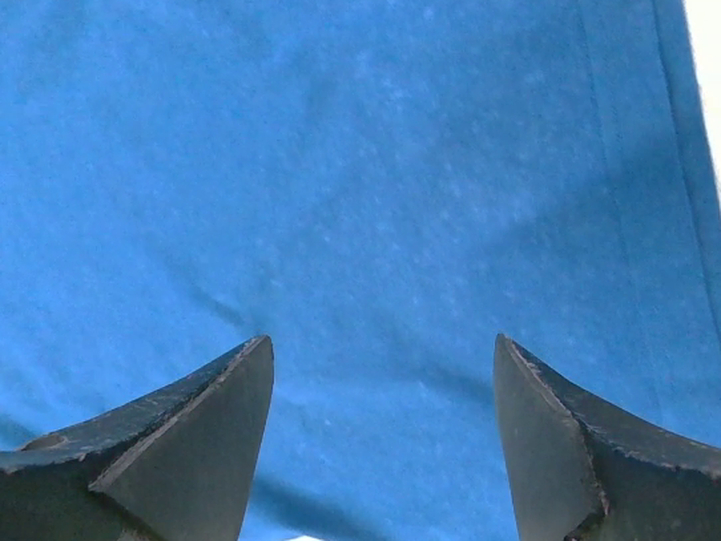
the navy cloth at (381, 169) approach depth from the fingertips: 10.7 cm
